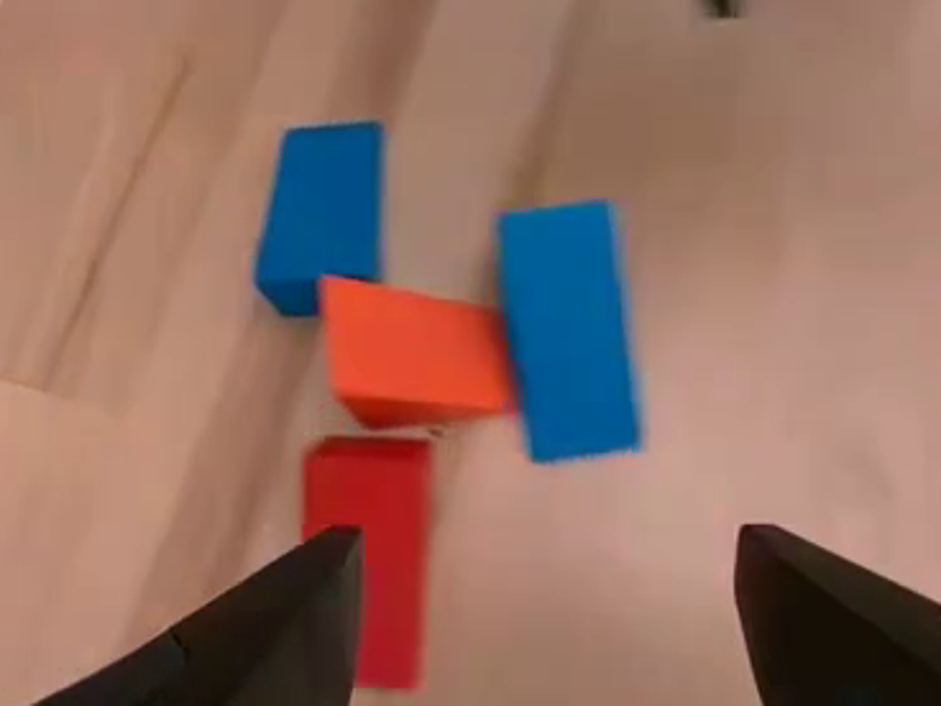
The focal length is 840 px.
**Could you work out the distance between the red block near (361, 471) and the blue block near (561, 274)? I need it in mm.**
71 mm.

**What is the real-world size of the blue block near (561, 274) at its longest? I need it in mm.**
63 mm.

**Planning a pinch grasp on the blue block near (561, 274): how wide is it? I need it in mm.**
30 mm.

